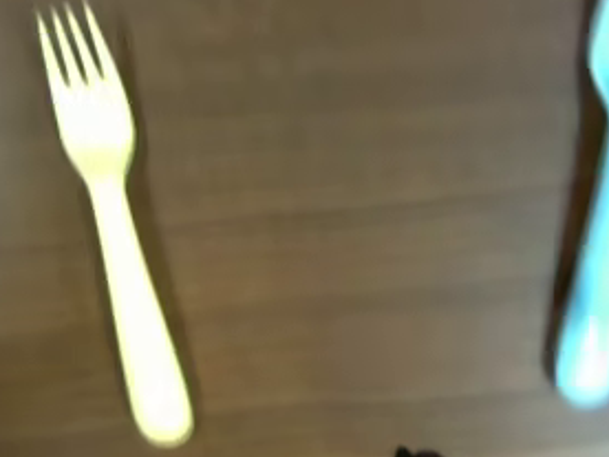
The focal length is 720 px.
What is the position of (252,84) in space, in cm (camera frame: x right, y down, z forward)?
(-1.8, -4.9, 24.2)

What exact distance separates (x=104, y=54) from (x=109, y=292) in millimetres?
86

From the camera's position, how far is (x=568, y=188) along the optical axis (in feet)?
0.85

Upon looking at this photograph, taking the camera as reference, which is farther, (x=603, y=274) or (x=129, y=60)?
(x=603, y=274)

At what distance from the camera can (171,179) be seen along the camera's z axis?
0.25 metres

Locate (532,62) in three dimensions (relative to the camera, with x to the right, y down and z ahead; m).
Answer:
(0.073, -0.054, 0.247)

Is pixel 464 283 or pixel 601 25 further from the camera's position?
pixel 464 283

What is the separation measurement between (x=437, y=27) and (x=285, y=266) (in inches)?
3.76

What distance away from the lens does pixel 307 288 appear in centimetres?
26.4

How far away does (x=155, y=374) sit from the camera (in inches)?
10.20

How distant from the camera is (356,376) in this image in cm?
27.5

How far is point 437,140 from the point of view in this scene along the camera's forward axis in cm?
25.2

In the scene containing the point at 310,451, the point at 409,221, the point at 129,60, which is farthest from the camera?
the point at 310,451

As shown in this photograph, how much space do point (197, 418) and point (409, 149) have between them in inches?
5.06

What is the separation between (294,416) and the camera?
278 millimetres

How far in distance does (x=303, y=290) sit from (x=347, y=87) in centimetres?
7.4

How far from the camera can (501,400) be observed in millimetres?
282
